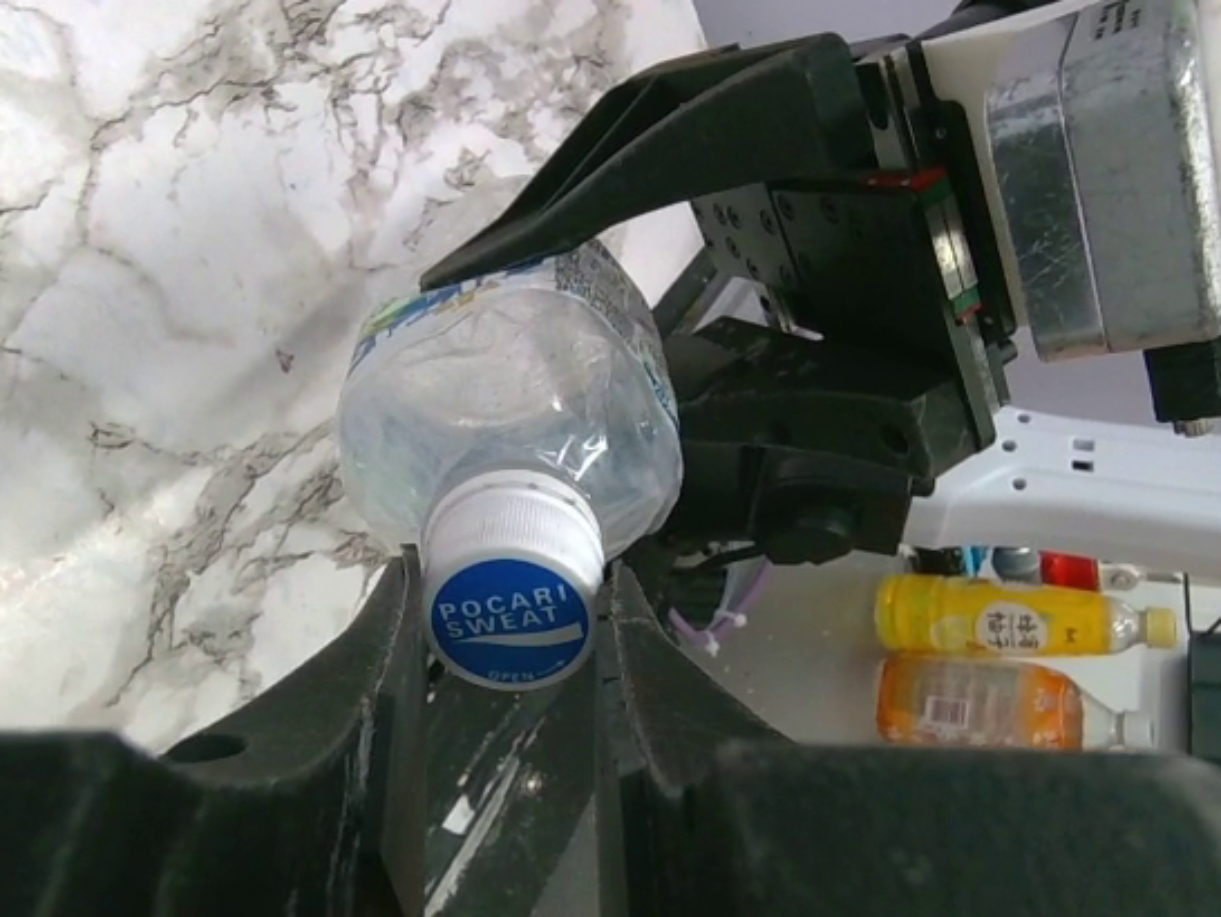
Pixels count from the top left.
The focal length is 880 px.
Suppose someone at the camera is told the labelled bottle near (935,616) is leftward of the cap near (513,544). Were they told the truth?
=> no
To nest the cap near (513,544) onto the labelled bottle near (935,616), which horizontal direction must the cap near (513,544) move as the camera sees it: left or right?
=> right
